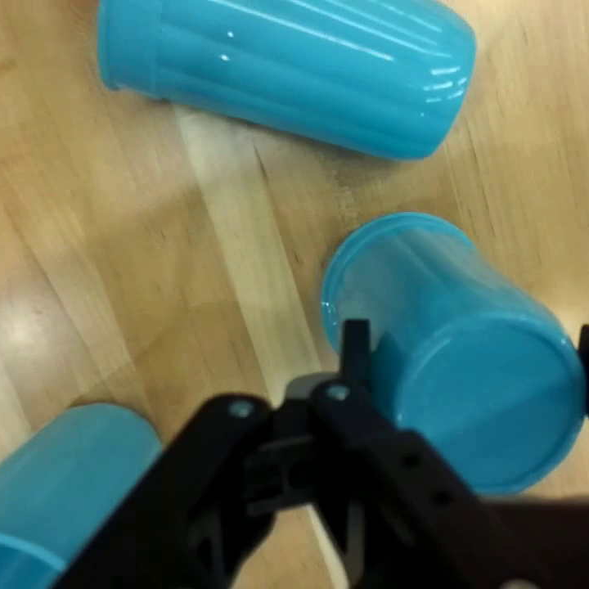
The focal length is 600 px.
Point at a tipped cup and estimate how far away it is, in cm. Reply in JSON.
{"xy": [290, 74], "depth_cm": 20.0}
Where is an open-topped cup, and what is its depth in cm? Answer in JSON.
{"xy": [36, 483], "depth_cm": 17.8}
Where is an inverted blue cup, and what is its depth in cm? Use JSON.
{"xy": [494, 409], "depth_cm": 14.7}
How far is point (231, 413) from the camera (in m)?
0.110
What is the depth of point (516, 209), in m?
0.279
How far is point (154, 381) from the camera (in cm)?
27.2
